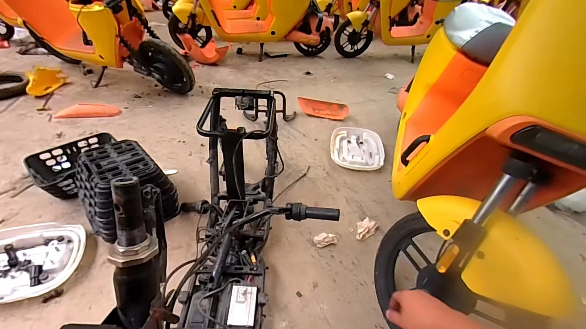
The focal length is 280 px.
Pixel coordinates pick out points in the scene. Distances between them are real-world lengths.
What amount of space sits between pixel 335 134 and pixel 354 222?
65.0 centimetres

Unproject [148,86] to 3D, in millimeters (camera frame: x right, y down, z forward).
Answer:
(-1127, -611, 2163)

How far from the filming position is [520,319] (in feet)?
1.878

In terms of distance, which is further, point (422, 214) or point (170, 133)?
point (170, 133)

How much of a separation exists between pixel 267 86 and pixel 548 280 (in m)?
2.135

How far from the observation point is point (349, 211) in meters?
1.184

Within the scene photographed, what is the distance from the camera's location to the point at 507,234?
545 mm

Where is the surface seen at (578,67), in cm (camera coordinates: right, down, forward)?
(50.4, -17.2, 48.9)

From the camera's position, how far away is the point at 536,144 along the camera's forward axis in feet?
1.676

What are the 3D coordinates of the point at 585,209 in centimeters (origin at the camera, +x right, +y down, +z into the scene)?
(152.0, 23.5, 143.7)

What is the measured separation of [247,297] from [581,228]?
165.1 centimetres

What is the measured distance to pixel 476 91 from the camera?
55.4cm

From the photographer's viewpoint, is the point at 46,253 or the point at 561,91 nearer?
the point at 561,91

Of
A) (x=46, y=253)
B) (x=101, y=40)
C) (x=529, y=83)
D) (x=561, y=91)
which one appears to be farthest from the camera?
(x=101, y=40)

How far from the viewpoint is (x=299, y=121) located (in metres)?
1.794

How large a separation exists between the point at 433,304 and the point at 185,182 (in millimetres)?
1098

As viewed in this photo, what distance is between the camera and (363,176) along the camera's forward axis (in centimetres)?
140.8

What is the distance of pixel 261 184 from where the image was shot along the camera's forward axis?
1.099 m

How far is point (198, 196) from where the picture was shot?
1184 mm

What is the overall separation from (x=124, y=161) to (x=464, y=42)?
128.1 cm

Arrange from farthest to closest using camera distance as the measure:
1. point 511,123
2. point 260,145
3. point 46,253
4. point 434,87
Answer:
point 260,145 > point 434,87 > point 46,253 > point 511,123

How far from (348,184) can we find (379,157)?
287 mm

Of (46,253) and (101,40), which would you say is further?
(101,40)
